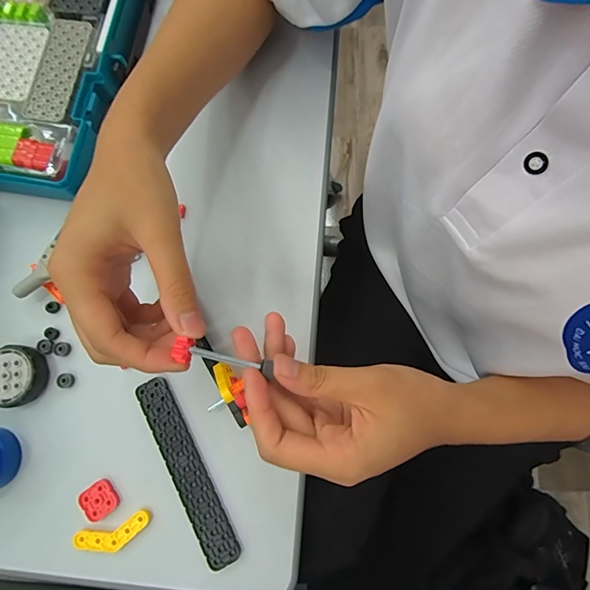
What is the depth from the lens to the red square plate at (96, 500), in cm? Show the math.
Edge pixels: (82, 512), (116, 489)
True size across the line of sight ≈ 3.2 cm
Size in pixels = √((116 − 82)² + (512 − 489)²) = 41 px
Focal length ≈ 400 px
Distance = focal length × true size / size in pixels = 400 × 3.2 / 41 = 31.2 cm
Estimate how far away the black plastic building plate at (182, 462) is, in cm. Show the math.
Edge pixels: (150, 381), (228, 565)
True size across the line of sight ≈ 15.8 cm
Size in pixels = √((228 − 150)² + (565 − 381)²) = 200 px
Distance = focal length × true size / size in pixels = 400 × 15.8 / 200 = 31.6 cm
